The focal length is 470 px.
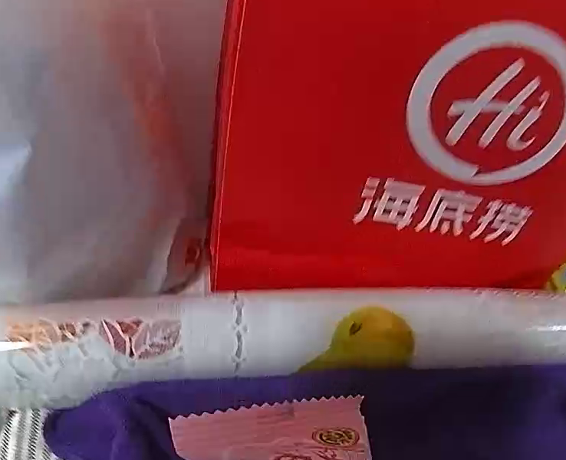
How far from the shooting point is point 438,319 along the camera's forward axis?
8.26 inches

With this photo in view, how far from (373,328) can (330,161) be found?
0.248 ft

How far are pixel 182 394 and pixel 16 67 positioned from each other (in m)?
0.144

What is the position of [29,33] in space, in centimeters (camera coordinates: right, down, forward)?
(-7.7, -6.6, 12.3)

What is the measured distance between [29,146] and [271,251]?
0.429ft

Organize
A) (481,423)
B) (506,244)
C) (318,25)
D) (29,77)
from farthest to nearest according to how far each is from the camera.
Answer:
(506,244) → (481,423) → (318,25) → (29,77)

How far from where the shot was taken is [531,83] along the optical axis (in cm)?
17.6

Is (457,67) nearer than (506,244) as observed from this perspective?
Yes

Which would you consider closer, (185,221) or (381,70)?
(381,70)

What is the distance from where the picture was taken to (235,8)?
0.155m

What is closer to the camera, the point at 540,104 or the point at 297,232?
the point at 540,104

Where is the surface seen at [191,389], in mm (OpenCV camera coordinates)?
(-39, 66, 188)

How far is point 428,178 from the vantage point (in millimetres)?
213

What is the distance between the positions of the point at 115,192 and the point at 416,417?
0.589ft

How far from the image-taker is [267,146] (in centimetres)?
19.6

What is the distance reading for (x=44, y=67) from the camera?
135 mm

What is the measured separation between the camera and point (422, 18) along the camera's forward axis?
0.158 m

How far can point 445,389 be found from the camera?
218 millimetres

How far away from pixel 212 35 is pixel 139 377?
186mm

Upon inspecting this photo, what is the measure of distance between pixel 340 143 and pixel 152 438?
145 millimetres

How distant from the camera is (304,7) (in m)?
0.154

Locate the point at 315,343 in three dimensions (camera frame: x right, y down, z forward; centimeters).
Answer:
(1.4, 4.8, 19.6)

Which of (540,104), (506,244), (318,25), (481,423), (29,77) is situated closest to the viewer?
(29,77)
